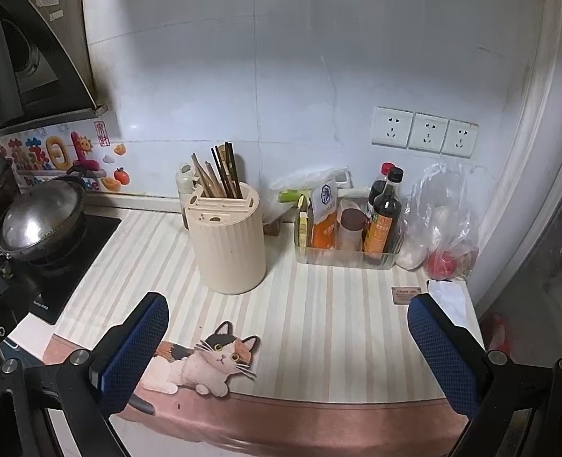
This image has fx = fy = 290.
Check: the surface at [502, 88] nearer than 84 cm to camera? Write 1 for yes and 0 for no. 1
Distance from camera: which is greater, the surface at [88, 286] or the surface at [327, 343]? The surface at [88, 286].
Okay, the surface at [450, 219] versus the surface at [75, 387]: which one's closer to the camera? The surface at [75, 387].
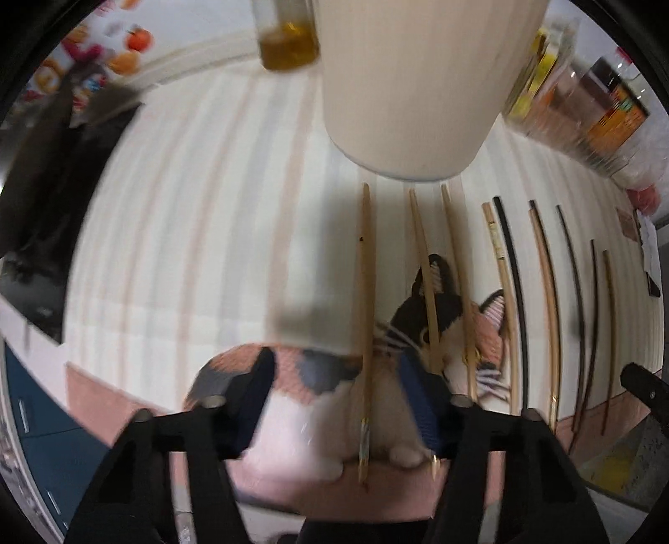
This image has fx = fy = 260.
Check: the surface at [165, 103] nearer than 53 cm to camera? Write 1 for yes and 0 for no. 1
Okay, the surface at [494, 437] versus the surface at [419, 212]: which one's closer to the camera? The surface at [494, 437].
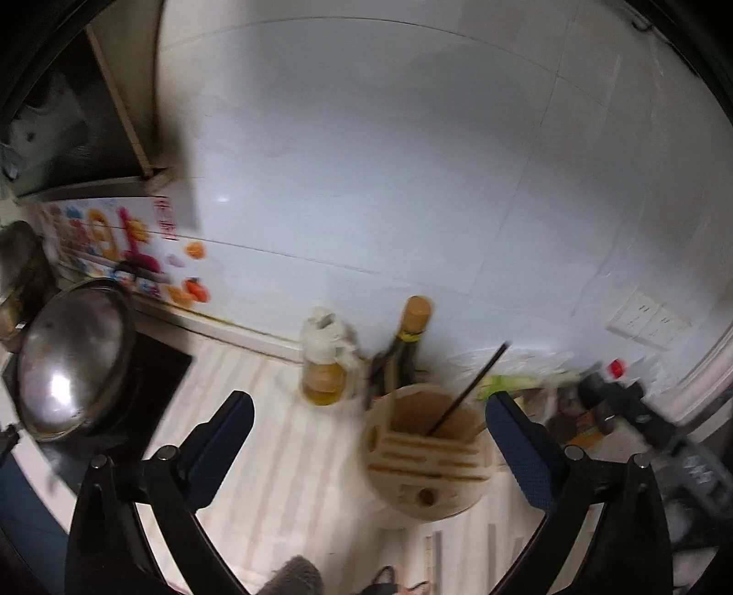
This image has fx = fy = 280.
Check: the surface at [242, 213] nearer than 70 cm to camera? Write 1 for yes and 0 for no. 1
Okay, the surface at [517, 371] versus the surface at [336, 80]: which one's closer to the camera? The surface at [336, 80].
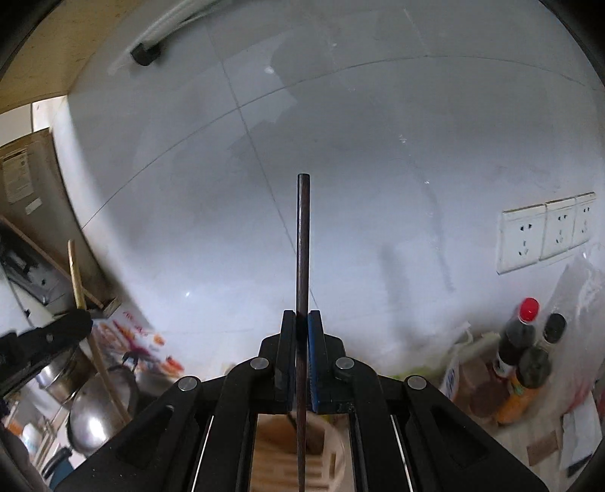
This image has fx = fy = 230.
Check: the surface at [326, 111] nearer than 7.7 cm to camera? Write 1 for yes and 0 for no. 0
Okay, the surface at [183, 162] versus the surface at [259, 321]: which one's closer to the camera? The surface at [183, 162].
